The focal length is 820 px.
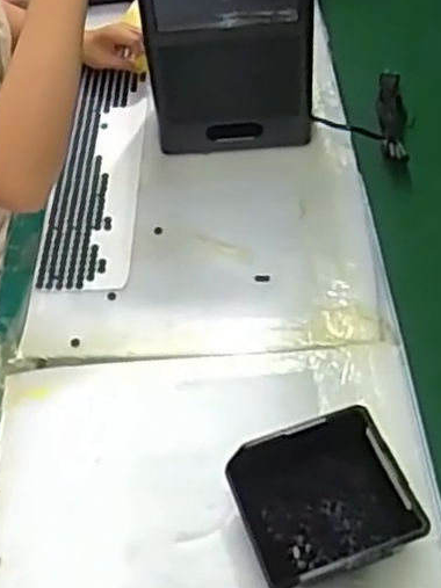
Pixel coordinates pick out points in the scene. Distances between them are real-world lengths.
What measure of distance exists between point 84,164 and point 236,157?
0.651 ft

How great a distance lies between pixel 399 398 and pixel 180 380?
215 millimetres

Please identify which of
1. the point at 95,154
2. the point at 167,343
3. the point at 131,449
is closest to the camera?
the point at 131,449

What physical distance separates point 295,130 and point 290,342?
0.945 ft

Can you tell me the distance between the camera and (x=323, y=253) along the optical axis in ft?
3.072

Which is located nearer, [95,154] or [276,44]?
[276,44]

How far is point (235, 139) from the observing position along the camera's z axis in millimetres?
1024

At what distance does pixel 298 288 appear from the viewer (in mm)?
915

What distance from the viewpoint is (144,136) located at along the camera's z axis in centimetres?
106.8

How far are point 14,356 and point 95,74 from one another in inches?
17.83

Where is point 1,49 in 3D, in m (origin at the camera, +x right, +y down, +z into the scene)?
(-0.289, -0.323, 1.031)

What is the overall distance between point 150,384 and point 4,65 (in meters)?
0.484

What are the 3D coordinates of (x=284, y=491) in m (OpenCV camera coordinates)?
(0.053, 0.168, 0.744)

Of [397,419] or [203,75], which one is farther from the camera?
[203,75]

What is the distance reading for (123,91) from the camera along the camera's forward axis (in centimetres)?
112.3

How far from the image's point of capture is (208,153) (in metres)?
1.038

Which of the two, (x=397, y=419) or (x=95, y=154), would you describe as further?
(x=95, y=154)

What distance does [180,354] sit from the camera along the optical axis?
875mm

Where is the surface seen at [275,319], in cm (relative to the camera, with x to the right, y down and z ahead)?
(5.7, 2.5, 89.5)

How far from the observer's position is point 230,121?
993mm

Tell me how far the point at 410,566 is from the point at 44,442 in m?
0.340

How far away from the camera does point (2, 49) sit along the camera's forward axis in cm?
103.1

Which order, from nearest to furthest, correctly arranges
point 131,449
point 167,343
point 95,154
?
1. point 131,449
2. point 167,343
3. point 95,154
